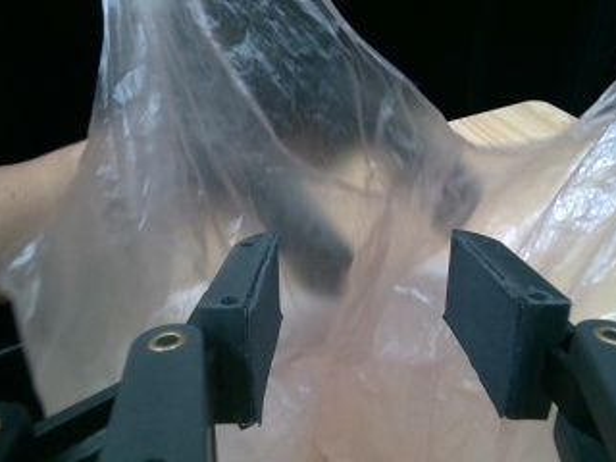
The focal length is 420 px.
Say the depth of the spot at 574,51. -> Estimated at 115.8 centimeters.
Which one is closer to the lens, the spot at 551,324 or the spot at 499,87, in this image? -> The spot at 551,324 is nearer.
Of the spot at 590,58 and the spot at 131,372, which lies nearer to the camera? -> The spot at 131,372 is in front.
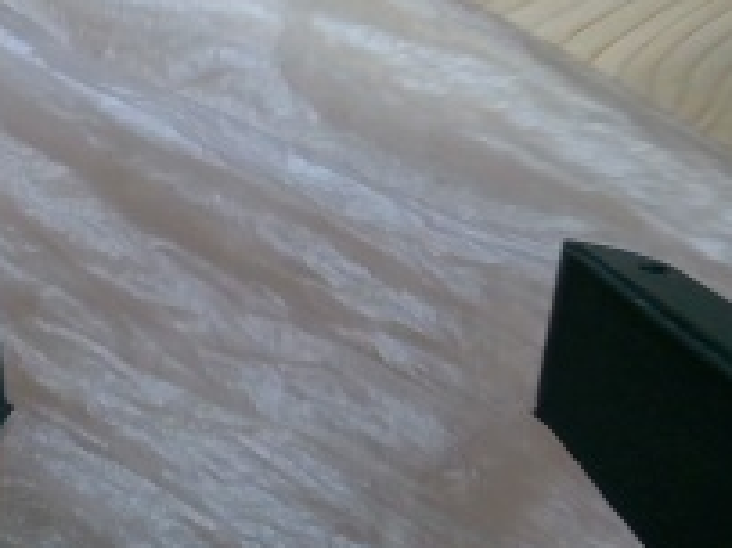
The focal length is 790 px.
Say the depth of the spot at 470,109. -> Estimated at 16.6 centimeters.
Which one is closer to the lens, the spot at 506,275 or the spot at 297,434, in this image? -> The spot at 297,434 is nearer.
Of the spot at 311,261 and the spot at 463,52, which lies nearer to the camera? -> The spot at 311,261 is in front.
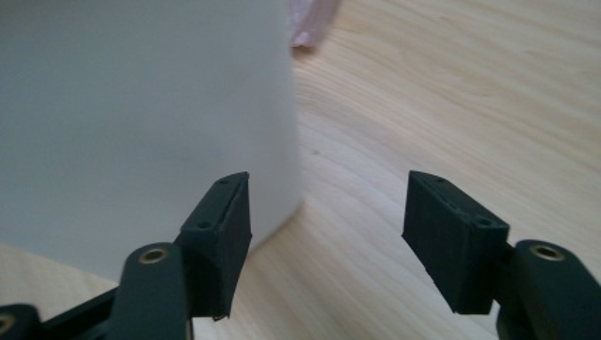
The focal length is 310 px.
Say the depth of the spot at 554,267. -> Estimated at 6.0 centimeters.
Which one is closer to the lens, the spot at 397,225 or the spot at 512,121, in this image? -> The spot at 397,225 is nearer.
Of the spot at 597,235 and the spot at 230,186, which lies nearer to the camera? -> The spot at 230,186 is in front.
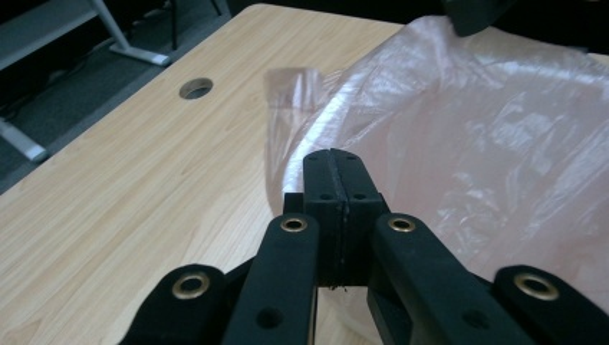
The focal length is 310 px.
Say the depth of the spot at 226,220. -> Estimated at 29.9 centimeters.
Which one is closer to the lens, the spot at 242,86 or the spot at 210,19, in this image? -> The spot at 242,86 is nearer.
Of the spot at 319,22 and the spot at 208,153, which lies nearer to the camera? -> The spot at 208,153 is in front.
